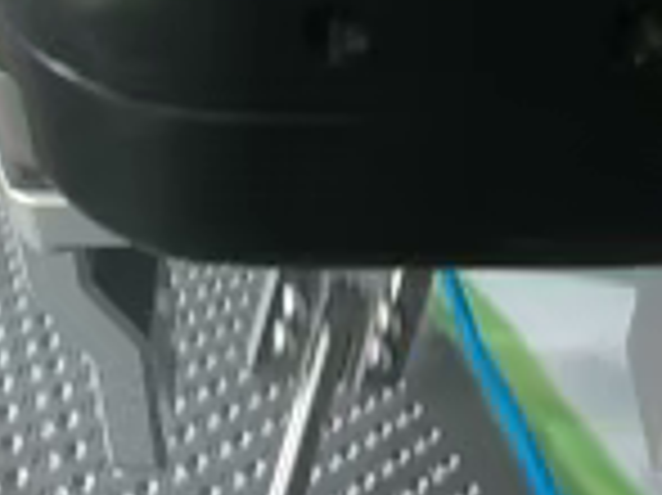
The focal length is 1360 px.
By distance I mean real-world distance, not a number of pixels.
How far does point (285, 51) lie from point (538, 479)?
0.435m

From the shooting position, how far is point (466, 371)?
580 millimetres

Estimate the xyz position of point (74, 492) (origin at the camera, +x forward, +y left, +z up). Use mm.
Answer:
(400, 76, -73)

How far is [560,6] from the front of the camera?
79mm

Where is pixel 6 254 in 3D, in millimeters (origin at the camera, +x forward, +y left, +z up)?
(565, 134, -3)

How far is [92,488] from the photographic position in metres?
0.405

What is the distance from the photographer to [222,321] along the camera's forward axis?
56.0 centimetres

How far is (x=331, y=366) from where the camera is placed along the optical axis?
0.261 meters

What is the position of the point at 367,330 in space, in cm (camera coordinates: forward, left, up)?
(26.9, -0.7, -1.6)

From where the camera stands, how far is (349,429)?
0.493 metres

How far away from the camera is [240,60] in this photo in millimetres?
81

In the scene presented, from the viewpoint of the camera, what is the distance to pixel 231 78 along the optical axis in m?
0.082

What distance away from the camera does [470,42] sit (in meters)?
0.081
